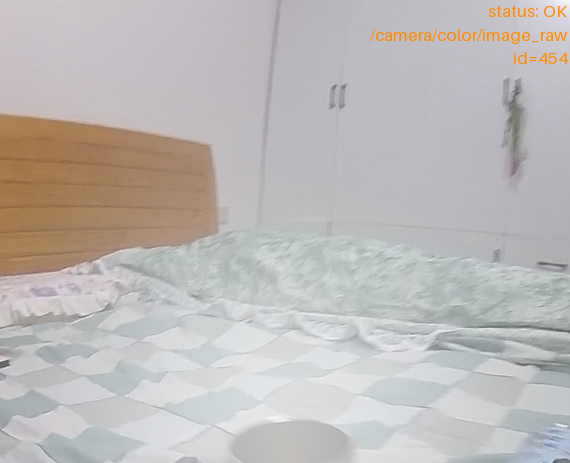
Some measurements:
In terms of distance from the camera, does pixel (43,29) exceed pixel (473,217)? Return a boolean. false
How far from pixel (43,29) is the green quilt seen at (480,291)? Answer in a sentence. In the real scene, the green quilt seen at (480,291) and pixel (43,29) are separated by 1.69 meters, point to point.
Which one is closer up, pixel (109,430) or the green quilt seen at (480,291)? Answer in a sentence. Weighing pixel (109,430) against the green quilt seen at (480,291) for camera distance, the nearer is pixel (109,430).
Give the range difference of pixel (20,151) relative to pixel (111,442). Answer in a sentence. Behind pixel (111,442), at a greater camera distance, sits pixel (20,151), by 1.04 meters.
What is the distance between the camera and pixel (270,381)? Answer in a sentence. The estimated depth of pixel (270,381) from the camera is 0.72 meters.
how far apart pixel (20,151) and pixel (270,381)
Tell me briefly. Straight-line distance, pixel (20,151) to pixel (270,381): 1.27 meters.
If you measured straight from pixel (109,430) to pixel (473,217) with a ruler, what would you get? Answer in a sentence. The segment joining pixel (109,430) and pixel (473,217) has a length of 1.89 meters.
